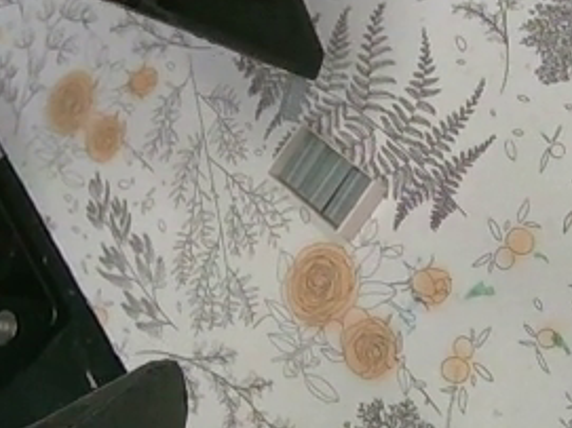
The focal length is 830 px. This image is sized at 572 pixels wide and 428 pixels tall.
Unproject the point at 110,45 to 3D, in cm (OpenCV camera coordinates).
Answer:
(-10.0, -9.8, 51.3)

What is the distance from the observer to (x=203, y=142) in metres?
0.454

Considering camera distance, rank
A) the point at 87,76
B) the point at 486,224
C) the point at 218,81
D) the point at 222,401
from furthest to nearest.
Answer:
1. the point at 87,76
2. the point at 218,81
3. the point at 222,401
4. the point at 486,224

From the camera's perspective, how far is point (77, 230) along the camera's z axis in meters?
0.491

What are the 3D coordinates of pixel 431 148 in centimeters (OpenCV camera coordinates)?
(6.7, -3.0, 37.6)

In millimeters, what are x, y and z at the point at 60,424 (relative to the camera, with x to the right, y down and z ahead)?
(-29, 28, 112)

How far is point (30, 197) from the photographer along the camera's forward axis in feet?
1.722

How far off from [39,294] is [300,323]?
175mm

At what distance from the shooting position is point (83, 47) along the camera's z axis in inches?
20.73

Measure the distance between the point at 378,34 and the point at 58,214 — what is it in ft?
0.715

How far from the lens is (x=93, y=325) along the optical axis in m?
0.470

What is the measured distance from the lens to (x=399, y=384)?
13.99 inches

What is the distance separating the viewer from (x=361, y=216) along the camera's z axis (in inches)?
15.06

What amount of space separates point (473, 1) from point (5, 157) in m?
0.312

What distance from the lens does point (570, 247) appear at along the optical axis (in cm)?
32.7

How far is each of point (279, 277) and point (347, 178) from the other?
0.061 m

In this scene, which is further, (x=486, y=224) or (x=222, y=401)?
(x=222, y=401)

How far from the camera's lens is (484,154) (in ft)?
1.180

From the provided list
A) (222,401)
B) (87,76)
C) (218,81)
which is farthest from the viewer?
(87,76)

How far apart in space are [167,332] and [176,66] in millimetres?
148

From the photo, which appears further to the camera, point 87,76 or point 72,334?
point 87,76

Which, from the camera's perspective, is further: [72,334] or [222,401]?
[72,334]

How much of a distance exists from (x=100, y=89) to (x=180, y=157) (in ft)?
0.269
